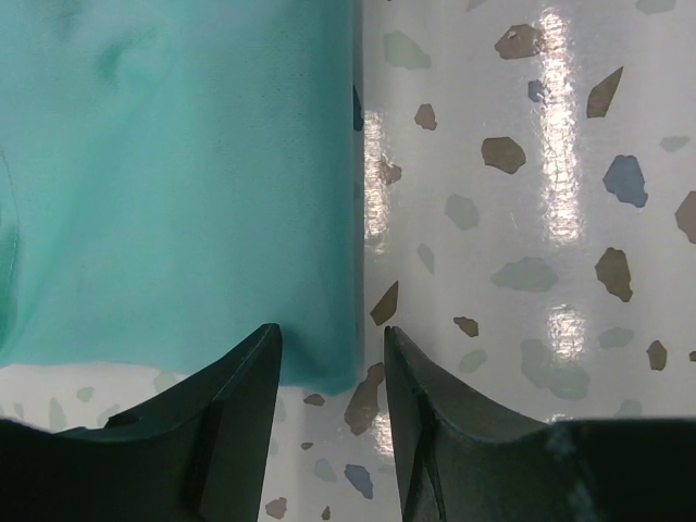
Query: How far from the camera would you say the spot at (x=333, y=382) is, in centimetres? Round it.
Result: 17 centimetres
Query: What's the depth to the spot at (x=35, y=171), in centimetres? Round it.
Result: 17 centimetres
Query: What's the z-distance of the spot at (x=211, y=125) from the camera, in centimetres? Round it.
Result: 15 centimetres
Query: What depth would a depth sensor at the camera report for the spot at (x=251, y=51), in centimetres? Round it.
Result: 15 centimetres
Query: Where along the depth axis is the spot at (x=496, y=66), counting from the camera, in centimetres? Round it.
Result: 15 centimetres
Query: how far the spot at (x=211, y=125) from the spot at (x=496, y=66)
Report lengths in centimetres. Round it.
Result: 10 centimetres
